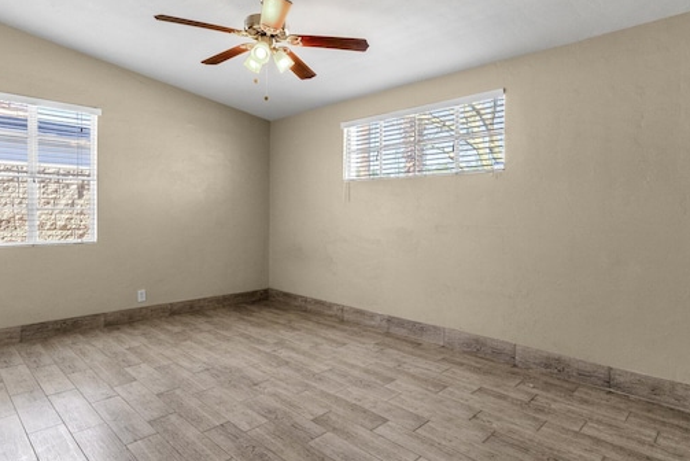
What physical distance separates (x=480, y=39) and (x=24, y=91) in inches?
172

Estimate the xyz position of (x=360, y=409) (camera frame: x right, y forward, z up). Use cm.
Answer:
(11, 262, -117)

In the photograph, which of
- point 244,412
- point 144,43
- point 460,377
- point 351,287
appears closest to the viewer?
point 244,412

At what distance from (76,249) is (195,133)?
6.25 ft

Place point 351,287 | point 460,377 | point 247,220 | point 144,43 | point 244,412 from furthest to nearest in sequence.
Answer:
point 247,220 → point 351,287 → point 144,43 → point 460,377 → point 244,412

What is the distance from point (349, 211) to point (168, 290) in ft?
8.03

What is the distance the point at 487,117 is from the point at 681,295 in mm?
2002

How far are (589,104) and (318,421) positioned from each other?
300cm

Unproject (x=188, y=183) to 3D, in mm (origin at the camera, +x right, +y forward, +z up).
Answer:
(-2002, 5044, 622)

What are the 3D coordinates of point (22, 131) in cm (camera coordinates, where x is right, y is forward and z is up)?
(-322, 396, 101)

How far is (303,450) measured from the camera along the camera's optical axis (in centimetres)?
217

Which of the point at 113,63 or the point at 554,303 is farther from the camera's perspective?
the point at 113,63

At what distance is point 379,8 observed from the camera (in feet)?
8.99

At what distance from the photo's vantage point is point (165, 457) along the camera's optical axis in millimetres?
2113

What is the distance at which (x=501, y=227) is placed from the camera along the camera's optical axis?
3410 millimetres

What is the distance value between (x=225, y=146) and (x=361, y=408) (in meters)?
4.00

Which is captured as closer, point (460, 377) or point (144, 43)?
point (460, 377)

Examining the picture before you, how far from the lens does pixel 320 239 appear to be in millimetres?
5111

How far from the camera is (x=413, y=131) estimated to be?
4.09m

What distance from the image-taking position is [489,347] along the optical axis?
3.52 m

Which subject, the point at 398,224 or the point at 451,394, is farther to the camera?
the point at 398,224

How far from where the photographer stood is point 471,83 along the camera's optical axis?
356 cm

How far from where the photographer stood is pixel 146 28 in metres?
3.46
